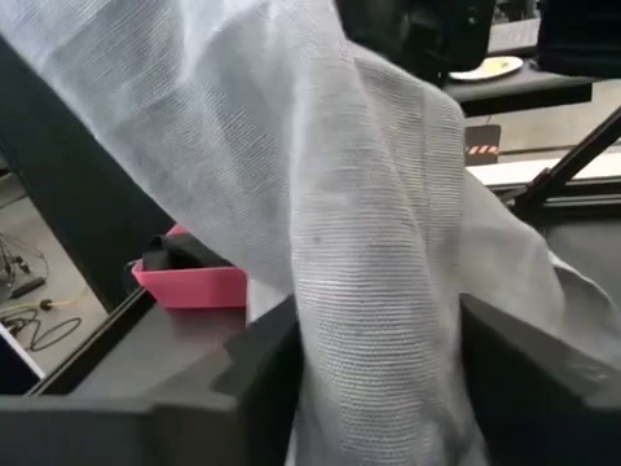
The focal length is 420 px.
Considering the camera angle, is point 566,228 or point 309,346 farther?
point 566,228

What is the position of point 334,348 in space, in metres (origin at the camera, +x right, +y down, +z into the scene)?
(0.005, 0.022, 0.078)

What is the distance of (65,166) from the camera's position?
1565 mm

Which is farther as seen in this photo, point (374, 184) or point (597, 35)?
point (597, 35)

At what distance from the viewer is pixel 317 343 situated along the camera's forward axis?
7.9 cm

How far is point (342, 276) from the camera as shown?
0.077 m

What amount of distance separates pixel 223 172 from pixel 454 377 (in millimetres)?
67

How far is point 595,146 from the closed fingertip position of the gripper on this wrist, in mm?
473

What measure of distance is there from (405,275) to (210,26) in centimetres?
6.2

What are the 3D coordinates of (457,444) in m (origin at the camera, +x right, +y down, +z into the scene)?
(0.030, 0.044, 0.083)

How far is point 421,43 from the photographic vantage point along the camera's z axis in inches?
4.65

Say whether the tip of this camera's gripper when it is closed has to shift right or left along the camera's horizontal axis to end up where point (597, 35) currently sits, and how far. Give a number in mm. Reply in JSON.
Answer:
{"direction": "right", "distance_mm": 78}

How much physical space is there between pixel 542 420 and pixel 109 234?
6.042 feet

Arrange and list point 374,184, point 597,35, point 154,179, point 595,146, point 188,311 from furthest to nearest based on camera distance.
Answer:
point 188,311
point 595,146
point 597,35
point 154,179
point 374,184

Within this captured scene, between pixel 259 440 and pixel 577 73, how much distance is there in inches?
5.79

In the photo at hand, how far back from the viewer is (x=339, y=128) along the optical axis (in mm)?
76

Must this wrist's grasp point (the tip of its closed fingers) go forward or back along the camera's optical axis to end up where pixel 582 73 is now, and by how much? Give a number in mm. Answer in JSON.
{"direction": "forward", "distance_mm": 24}

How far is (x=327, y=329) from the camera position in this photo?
0.078 meters

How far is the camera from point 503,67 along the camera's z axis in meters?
0.904

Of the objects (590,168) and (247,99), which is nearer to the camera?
(247,99)

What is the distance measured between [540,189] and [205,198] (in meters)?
0.516

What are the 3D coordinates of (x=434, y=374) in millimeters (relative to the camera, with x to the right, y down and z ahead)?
(23, 27, 77)

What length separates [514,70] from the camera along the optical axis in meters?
0.893

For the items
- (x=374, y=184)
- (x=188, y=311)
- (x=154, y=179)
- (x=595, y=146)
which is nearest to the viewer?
(x=374, y=184)

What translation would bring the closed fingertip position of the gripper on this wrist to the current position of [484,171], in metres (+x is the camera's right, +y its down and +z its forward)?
(0.261, -0.119, 0.545)

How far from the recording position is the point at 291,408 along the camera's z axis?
0.087 metres

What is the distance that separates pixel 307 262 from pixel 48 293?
3103mm
